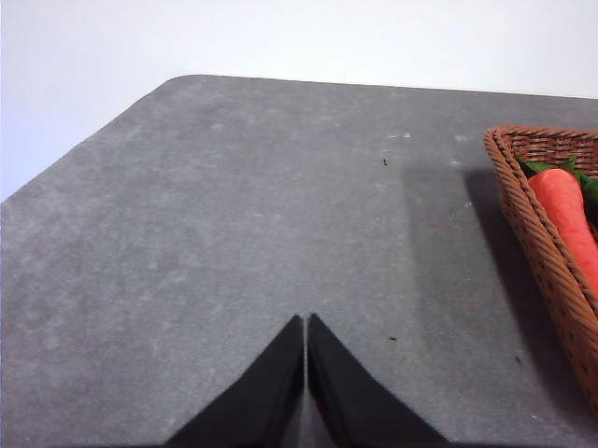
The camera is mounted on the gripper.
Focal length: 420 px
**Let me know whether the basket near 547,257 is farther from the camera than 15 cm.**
yes

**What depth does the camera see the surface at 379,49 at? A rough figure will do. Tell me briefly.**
Approximately 69 cm.

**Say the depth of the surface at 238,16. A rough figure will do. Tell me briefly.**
Roughly 68 cm.

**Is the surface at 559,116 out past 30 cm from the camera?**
yes

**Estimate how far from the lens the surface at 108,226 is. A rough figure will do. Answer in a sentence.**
It's 36 cm away.

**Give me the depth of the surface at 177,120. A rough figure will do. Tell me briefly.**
57 cm, roughly.

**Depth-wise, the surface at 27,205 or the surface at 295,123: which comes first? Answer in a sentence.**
The surface at 27,205 is closest.

